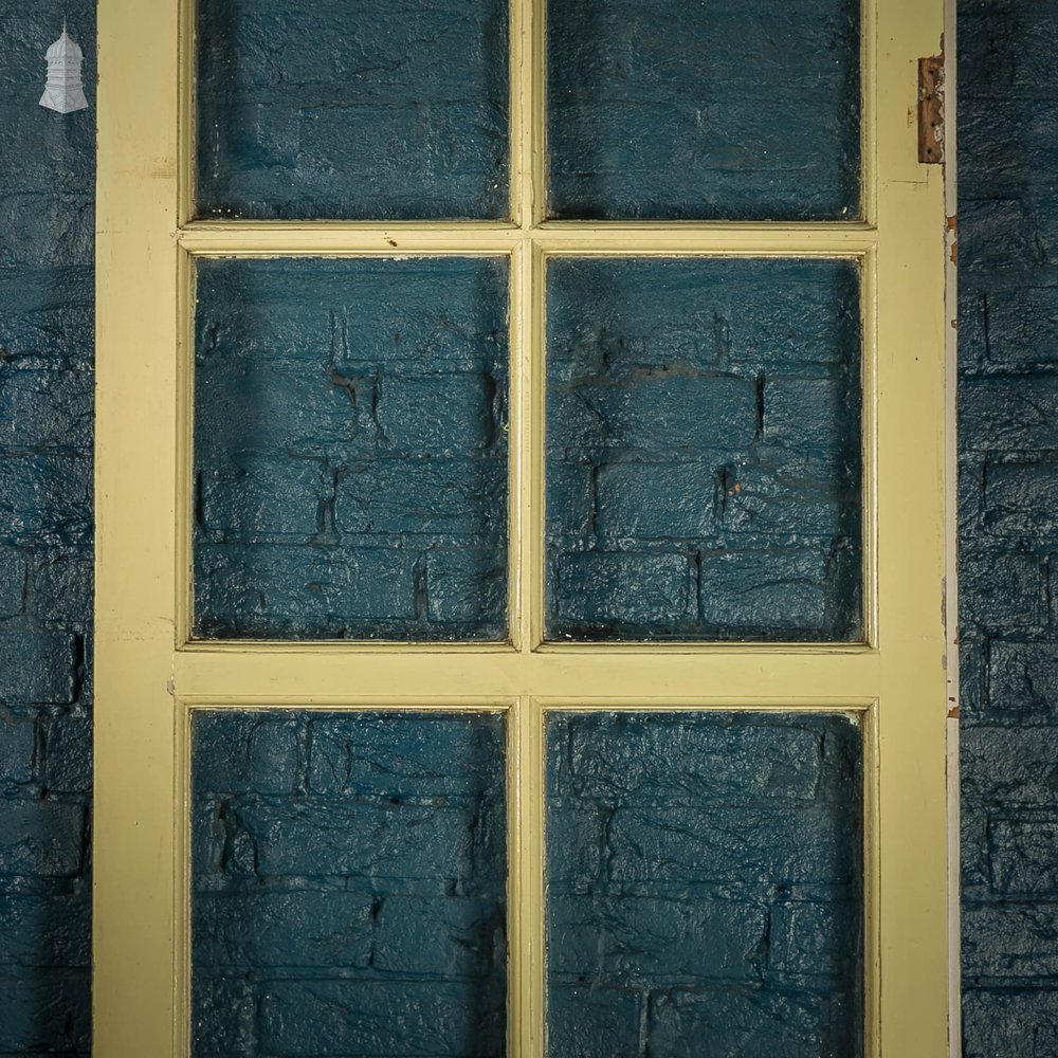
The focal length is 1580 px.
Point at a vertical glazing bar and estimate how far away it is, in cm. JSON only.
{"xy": [520, 451], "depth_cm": 140.7}
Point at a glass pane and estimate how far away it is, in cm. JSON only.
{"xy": [703, 449], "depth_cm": 144.4}
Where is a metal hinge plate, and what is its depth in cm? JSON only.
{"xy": [931, 110], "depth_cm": 141.1}
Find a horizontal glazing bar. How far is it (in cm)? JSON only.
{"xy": [528, 677], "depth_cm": 140.2}
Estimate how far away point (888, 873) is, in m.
1.388
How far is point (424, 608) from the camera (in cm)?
144.2
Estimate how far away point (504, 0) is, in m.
1.436
